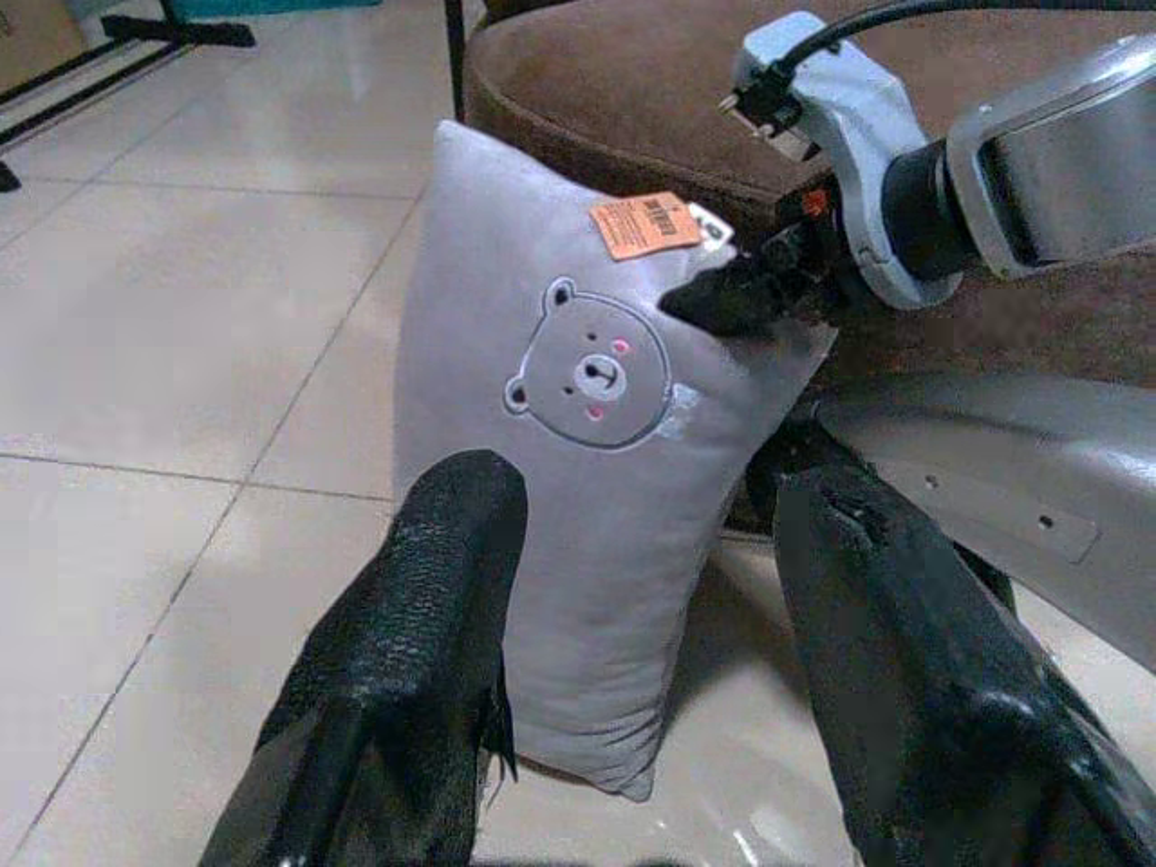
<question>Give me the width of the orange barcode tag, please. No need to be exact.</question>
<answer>~2 inches</answer>
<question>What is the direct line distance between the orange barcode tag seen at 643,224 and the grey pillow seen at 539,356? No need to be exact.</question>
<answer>~3 inches</answer>
